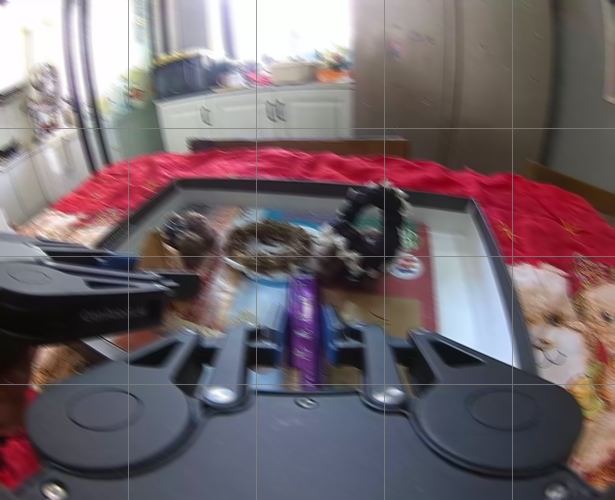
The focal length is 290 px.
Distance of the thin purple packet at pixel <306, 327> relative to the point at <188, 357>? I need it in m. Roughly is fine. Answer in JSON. {"estimate_m": 0.06}
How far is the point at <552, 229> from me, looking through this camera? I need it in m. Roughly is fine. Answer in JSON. {"estimate_m": 0.24}
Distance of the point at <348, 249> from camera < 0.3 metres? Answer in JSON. {"estimate": true}
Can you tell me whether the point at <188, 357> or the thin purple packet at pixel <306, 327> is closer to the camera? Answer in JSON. {"estimate": "point at <188, 357>"}
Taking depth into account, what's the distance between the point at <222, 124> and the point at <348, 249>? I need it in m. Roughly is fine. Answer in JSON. {"estimate_m": 1.77}
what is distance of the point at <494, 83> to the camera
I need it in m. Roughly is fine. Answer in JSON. {"estimate_m": 0.85}
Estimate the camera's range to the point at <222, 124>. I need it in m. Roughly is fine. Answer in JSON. {"estimate_m": 1.66}
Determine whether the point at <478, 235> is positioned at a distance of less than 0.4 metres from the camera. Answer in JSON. {"estimate": true}
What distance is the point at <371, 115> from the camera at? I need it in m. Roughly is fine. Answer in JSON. {"estimate_m": 1.10}
